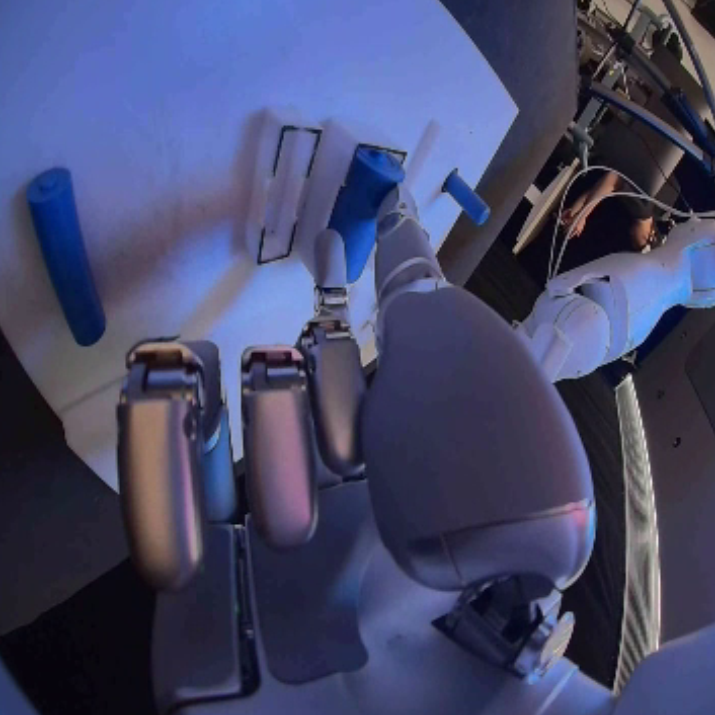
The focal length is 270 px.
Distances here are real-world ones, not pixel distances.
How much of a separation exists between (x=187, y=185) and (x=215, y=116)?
2.3cm

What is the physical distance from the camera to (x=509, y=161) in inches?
11.93

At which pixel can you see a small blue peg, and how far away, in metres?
(466,199), 0.193 metres

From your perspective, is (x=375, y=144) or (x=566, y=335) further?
(x=566, y=335)

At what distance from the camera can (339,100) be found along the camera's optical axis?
0.321 feet

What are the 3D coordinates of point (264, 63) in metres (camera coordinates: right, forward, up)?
(-0.034, 0.068, 0.079)

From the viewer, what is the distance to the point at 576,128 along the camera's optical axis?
76.2 centimetres

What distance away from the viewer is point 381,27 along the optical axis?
8.0 centimetres

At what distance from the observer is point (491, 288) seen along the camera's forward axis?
1685mm

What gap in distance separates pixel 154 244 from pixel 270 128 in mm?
57

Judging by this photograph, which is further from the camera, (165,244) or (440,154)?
(440,154)

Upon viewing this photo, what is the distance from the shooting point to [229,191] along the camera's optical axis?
0.315 ft

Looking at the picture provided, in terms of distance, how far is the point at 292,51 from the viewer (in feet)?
0.231

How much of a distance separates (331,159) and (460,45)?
0.107 m

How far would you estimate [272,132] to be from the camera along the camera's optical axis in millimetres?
85

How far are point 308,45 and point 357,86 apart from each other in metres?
0.032

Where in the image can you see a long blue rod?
[65, 250]

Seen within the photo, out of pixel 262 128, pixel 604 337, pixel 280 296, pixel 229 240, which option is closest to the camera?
pixel 262 128

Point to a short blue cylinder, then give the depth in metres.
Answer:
(363,197), 0.113 metres

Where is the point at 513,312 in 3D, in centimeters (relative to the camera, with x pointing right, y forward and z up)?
(109.3, 170.2, 23.4)
